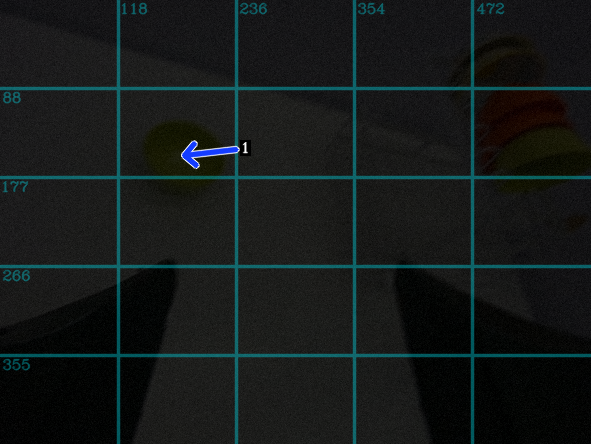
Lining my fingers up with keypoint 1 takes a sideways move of 16 cm to the left.
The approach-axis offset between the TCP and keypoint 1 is 35 cm.
